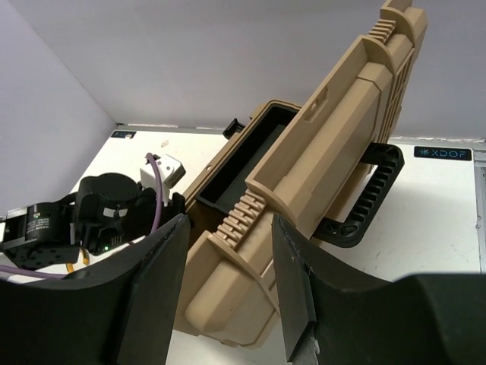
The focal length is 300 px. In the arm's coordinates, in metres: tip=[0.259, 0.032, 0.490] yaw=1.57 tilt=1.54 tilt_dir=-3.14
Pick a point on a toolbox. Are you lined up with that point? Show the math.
Toolbox: at (250, 281)
Going straight down, the gripper lands at: (317, 357)
Offset right in the image ≈ -0.017 m
Offset up in the image ≈ 0.006 m
Image right, in the arm's axes = (cos(yaw), sin(yaw)) = (cos(1.57), sin(1.57)) = (0.001, 1.000)
Image up, in the arm's axes = (-sin(yaw), cos(yaw)) = (-1.000, 0.001)
Move = offset right × image right + offset up × image up = -0.017 × (0.001, 1.000) + 0.006 × (-1.000, 0.001) = (-0.006, -0.017) m
Target = tip + move = (0.259, 0.032) + (-0.006, -0.017) = (0.253, 0.015) m
Length of the move = √((-0.006)² + (-0.017)²) = 0.018 m
Lined up (within 0.02 m)? 0.018 < 0.02, so yes
